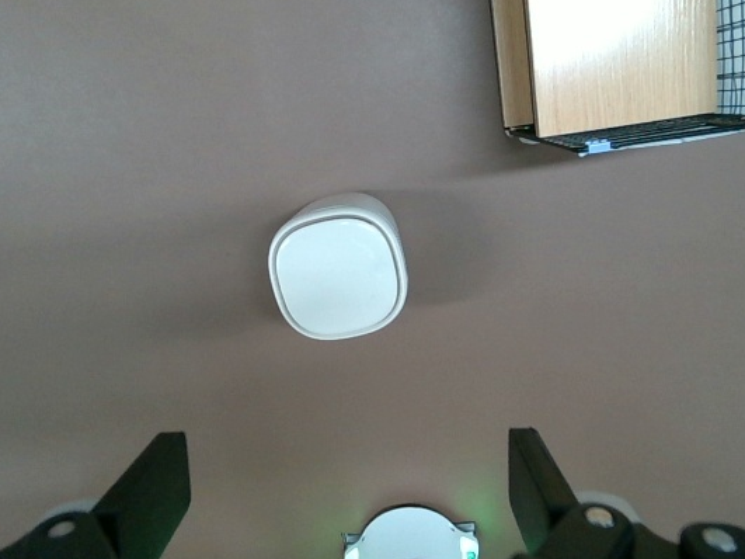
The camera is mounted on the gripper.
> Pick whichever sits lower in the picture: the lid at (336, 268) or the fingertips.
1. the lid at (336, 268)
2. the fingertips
2
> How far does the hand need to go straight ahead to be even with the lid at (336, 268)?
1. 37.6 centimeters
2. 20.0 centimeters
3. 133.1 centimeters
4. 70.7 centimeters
1
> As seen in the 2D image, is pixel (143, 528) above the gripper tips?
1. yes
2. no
2
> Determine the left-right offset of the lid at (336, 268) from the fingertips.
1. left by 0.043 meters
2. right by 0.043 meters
1
